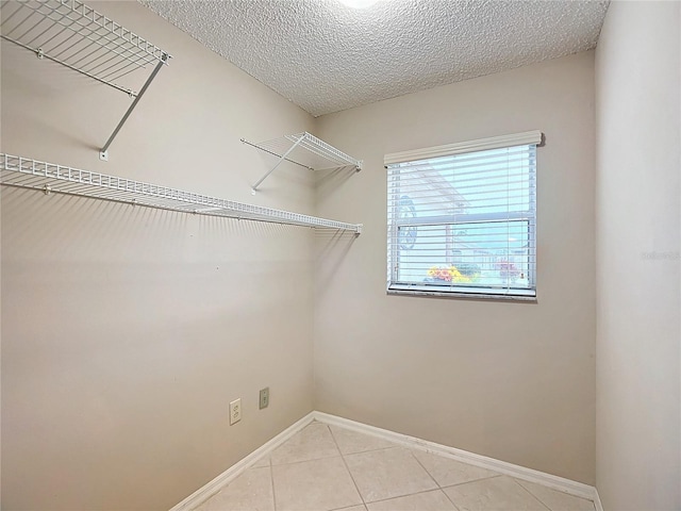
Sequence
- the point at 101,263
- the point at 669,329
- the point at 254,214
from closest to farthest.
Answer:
the point at 669,329 < the point at 101,263 < the point at 254,214

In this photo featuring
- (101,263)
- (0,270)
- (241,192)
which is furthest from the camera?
(241,192)

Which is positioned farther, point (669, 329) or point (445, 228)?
point (445, 228)

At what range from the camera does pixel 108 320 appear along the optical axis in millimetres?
1309

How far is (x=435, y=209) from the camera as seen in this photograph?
2115 millimetres

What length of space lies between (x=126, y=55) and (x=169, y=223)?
0.66 metres

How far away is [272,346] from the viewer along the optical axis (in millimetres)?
2146

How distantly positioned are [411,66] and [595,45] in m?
0.89

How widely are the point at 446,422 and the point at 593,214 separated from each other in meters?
1.42

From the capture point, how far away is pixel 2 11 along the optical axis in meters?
1.03

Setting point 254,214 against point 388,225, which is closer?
point 254,214

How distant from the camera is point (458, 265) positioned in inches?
80.5

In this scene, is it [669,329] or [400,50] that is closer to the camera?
[669,329]

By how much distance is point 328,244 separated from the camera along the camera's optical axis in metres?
2.47

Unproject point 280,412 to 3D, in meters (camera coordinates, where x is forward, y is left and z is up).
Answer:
(2.20, 0.39, -1.02)

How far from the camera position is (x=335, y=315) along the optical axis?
2445mm

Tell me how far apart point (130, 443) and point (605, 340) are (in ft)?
6.81

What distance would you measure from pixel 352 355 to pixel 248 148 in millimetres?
1515

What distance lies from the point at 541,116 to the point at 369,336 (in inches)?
65.0

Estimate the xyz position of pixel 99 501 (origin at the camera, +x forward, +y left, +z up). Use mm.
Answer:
(1281, 914, -934)

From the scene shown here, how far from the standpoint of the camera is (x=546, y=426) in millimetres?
1800

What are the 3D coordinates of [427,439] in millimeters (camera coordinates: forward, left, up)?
(2113, -543, -1148)

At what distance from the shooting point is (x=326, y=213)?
8.15ft
